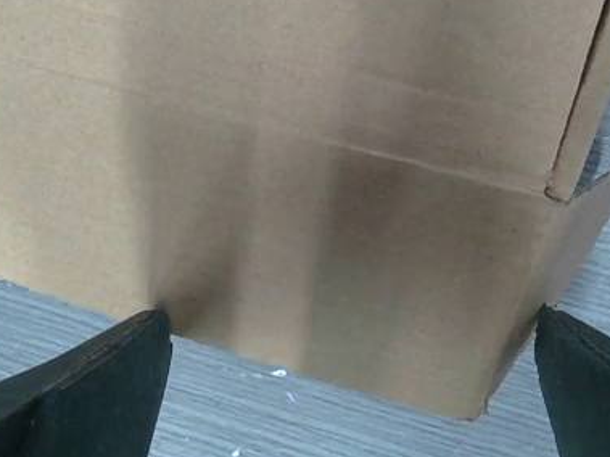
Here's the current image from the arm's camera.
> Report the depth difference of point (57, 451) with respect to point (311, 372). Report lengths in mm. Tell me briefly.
Looks like -51 millimetres.
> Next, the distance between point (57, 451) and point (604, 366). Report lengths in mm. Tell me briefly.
Straight line: 90 millimetres.
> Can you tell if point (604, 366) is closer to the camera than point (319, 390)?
yep
